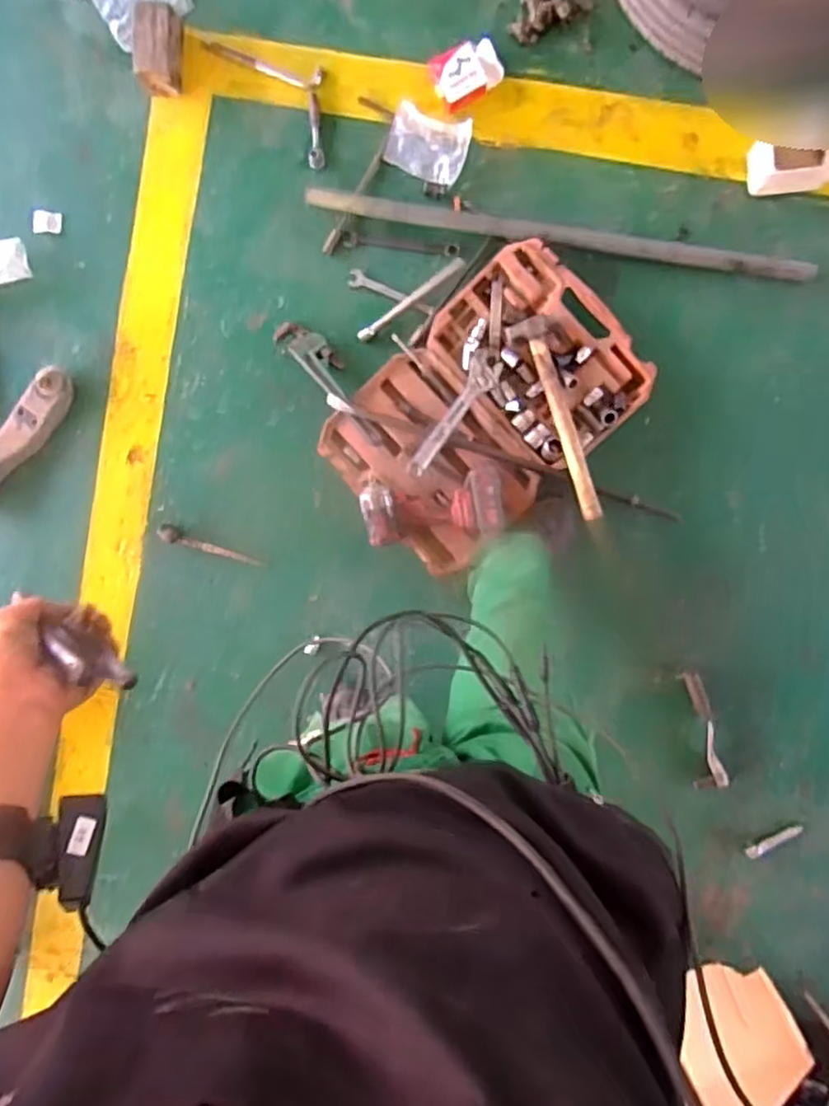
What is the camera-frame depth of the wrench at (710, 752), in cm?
132.9
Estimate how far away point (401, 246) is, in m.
1.28
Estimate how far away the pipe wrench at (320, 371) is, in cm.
127.8
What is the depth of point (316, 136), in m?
1.29
